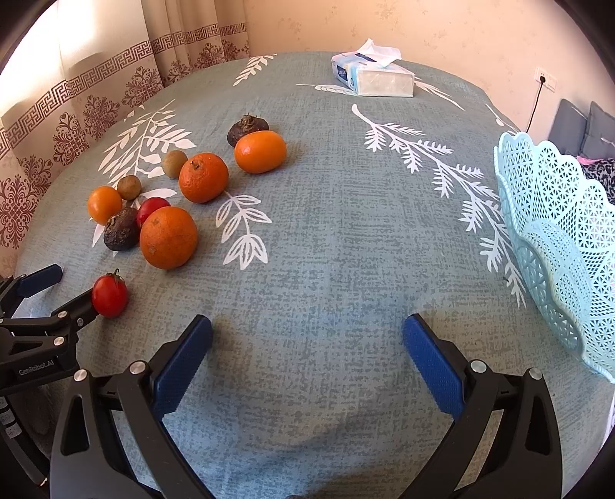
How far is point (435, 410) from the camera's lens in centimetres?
7.8

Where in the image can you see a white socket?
(544, 79)

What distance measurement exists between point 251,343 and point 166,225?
81mm

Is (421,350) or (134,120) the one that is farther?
(134,120)

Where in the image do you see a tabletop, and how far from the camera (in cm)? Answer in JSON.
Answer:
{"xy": [327, 238], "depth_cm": 14.1}

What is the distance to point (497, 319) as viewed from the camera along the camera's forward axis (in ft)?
0.326

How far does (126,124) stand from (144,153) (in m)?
0.185

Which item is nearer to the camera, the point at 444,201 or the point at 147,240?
the point at 147,240

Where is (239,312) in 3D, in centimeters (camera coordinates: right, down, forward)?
(-3.4, 3.1, 11.6)

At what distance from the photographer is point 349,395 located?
88 mm

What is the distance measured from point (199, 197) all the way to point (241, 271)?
2.70 inches

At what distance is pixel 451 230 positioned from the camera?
13.8 centimetres

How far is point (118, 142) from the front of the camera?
26.2cm

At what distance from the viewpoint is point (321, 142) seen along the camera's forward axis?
0.660 ft

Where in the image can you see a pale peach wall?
(423, 27)

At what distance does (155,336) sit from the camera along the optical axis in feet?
0.351

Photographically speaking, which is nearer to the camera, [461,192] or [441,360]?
[441,360]

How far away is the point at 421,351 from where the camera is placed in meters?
0.083

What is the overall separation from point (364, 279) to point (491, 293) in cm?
8.3

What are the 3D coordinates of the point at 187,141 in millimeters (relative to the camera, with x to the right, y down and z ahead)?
(-137, -129, 231)
